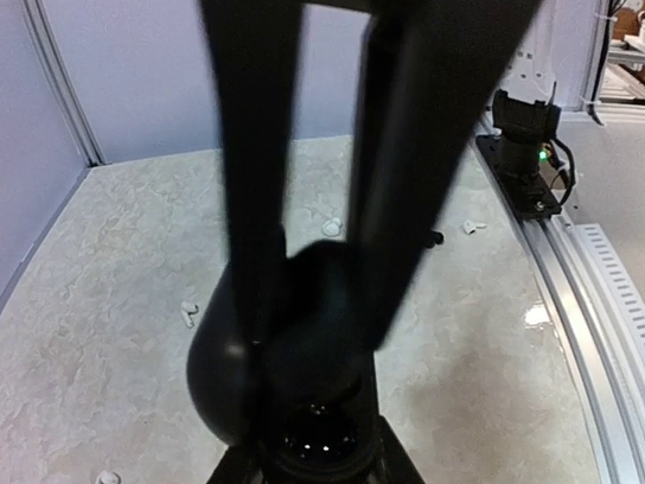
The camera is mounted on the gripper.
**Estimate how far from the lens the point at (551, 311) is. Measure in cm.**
37.3 centimeters.

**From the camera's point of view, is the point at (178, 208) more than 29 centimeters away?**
Yep.

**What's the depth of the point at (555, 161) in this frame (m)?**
0.524 meters.

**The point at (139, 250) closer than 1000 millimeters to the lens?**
Yep.

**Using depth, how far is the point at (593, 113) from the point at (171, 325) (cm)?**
81.3 centimeters.

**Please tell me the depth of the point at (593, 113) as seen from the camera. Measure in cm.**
64.6 centimeters.

